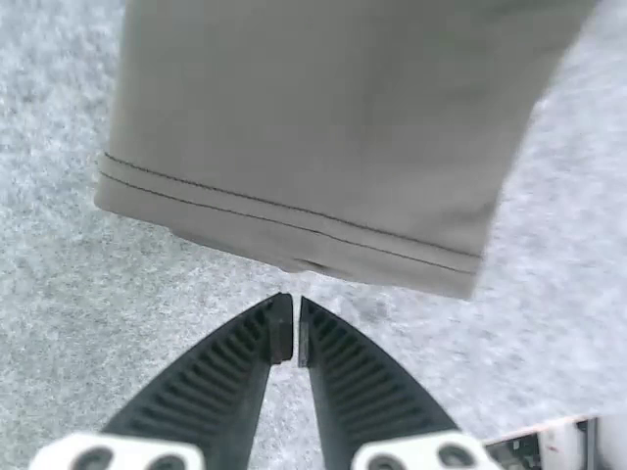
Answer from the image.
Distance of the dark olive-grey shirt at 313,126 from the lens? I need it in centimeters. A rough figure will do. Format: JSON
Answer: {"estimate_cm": 16}
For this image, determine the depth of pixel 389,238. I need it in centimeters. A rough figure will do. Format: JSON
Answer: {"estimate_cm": 17}
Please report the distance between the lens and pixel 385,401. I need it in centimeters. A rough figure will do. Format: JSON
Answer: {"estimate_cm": 9}
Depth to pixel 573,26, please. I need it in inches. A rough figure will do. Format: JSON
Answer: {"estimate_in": 6}
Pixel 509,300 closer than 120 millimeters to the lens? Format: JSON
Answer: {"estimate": false}
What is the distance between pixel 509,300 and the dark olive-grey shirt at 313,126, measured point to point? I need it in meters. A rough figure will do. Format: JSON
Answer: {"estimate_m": 0.13}
